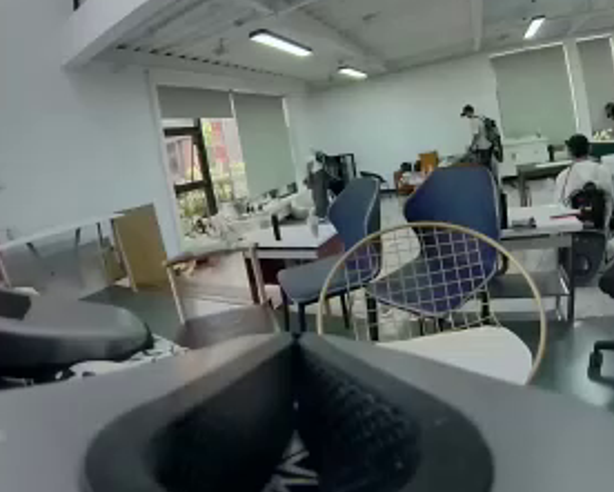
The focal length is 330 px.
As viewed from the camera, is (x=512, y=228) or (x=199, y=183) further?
(x=199, y=183)

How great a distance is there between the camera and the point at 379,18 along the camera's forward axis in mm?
3694

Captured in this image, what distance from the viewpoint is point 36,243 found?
245.6cm

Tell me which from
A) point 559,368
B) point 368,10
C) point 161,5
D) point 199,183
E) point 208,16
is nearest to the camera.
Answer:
point 559,368

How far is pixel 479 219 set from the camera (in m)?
1.22

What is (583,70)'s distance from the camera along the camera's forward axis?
423.3 cm

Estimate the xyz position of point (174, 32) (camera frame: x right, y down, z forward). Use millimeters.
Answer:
(-1506, -2339, 3098)

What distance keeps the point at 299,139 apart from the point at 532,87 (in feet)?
14.18

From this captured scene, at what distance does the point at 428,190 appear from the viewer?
4.530ft

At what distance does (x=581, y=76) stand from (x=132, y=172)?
702.5 cm

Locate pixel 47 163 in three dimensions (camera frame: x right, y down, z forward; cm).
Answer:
(-251.3, -69.1, 268.9)

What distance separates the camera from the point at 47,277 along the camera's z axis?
2558mm

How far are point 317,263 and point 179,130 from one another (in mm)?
3564

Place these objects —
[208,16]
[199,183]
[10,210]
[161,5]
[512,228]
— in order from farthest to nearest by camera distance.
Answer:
[199,183] > [208,16] > [10,210] > [161,5] > [512,228]

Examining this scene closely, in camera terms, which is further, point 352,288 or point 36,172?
point 36,172

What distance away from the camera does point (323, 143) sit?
20.701 feet

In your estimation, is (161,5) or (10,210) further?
(10,210)

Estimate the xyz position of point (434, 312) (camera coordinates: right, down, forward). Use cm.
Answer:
(40.3, 22.0, 105.0)

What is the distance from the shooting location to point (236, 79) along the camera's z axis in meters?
4.92

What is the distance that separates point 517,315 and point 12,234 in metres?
3.85

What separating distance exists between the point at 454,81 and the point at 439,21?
1.41 m

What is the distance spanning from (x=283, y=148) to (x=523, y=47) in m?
4.72

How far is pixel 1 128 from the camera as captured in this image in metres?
2.27
